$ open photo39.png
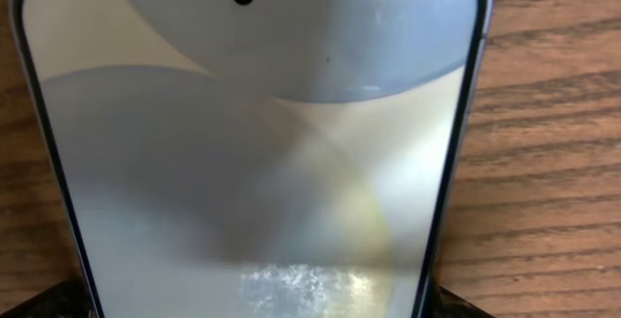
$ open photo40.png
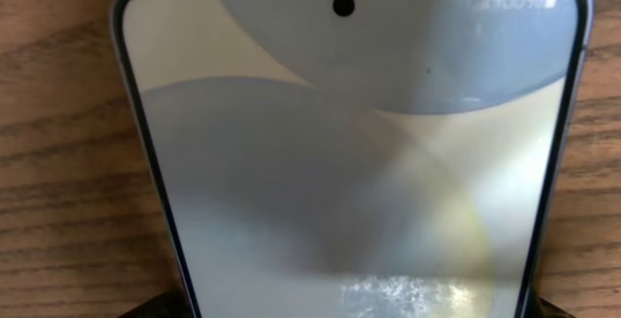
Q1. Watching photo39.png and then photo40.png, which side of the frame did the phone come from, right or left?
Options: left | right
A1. left

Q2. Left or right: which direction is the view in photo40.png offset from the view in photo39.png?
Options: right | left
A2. left

